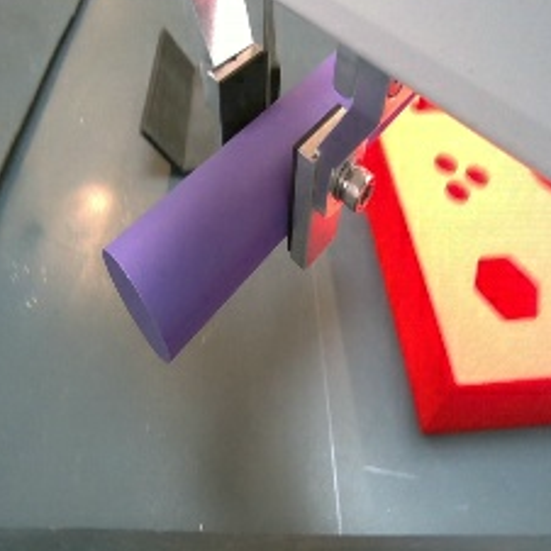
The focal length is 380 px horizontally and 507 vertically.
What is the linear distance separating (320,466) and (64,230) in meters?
0.225

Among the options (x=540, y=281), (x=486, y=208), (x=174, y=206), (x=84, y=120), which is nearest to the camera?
(x=174, y=206)

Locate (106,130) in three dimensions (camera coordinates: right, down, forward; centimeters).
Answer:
(-15.5, -10.0, 34.0)

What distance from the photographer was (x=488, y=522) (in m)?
0.203

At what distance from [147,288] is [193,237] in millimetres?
19

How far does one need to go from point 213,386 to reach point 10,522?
0.383 ft

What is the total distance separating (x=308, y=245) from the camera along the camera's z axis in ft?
0.468

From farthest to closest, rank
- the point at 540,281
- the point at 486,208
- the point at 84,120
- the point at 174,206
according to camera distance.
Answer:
1. the point at 84,120
2. the point at 486,208
3. the point at 540,281
4. the point at 174,206

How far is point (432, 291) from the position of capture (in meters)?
0.209

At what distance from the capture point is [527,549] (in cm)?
18.7

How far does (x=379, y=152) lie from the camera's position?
0.895 feet

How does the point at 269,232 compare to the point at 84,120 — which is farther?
the point at 84,120

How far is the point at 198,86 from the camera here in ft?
1.196

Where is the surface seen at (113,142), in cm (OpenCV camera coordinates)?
(-14.5, -8.9, 33.1)

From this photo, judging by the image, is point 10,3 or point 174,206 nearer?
point 174,206

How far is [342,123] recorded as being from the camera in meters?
0.118

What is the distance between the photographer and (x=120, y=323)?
0.247 m

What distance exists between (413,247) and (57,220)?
258mm

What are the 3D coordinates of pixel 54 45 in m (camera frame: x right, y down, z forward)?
(-0.233, -0.183, 0.387)

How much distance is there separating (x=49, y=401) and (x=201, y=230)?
0.543 ft

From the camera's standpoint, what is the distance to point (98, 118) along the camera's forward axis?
0.348 metres

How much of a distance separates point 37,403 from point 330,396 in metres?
0.175

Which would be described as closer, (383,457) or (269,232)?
(269,232)
